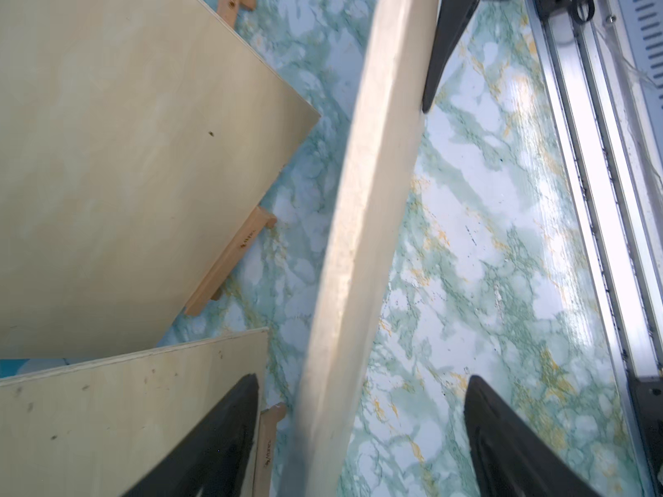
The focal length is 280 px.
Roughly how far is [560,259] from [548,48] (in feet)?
0.809

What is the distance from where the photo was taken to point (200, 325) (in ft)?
1.699

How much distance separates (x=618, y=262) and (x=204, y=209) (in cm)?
50.6

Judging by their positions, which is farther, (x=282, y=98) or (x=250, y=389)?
(x=282, y=98)

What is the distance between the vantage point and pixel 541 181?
12.48 inches

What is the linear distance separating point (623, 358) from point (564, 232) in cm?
14.6

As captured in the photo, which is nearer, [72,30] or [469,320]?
[72,30]

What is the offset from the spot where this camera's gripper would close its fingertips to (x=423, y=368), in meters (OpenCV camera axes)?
(0.117, 0.106, 0.277)

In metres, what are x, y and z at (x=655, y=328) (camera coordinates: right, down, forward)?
(0.359, 0.084, 0.281)

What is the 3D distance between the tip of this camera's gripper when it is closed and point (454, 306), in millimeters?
305

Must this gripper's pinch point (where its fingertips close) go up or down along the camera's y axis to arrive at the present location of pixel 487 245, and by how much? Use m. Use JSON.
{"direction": "up", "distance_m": 0.049}

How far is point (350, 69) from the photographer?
407mm

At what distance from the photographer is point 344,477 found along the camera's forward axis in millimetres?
419

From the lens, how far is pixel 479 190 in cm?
34.4

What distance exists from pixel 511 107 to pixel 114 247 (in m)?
0.520

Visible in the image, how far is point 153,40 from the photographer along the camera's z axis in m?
0.256

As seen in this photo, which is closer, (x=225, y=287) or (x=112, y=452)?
(x=112, y=452)

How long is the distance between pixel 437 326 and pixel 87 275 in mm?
449

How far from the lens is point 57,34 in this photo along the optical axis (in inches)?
9.17

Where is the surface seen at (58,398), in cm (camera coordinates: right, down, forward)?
(-23.3, 12.0, 26.9)

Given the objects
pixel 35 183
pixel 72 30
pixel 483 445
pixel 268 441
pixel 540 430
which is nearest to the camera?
pixel 483 445

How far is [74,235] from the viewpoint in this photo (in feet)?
1.099

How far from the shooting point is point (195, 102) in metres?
0.296

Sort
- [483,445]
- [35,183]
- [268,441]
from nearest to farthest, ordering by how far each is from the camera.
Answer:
[483,445] → [35,183] → [268,441]

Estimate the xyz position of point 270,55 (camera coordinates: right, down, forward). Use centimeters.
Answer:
(-10.0, -30.3, 46.1)

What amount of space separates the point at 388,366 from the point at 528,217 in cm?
25.9

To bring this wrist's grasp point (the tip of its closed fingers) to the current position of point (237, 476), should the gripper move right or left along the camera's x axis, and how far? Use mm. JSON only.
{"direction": "left", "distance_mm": 36}
